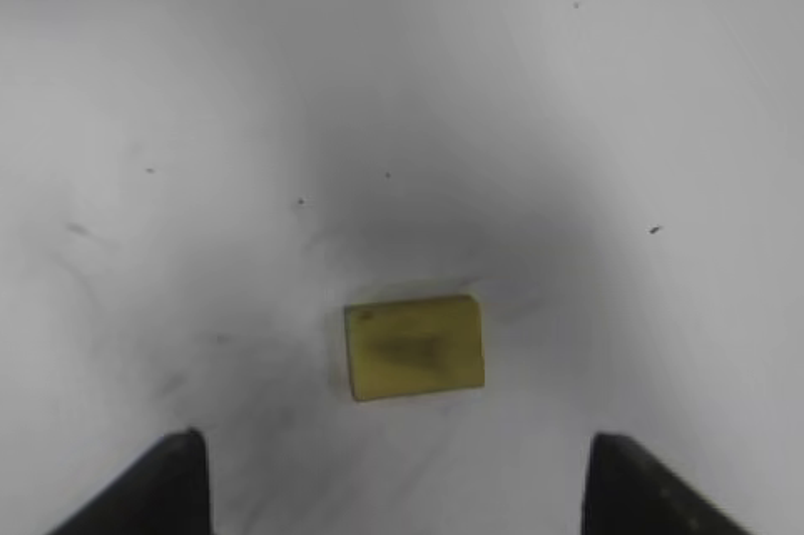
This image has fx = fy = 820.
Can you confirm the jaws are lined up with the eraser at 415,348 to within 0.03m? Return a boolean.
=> true
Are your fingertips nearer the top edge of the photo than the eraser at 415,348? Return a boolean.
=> false
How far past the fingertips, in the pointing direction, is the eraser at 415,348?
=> 7.2cm
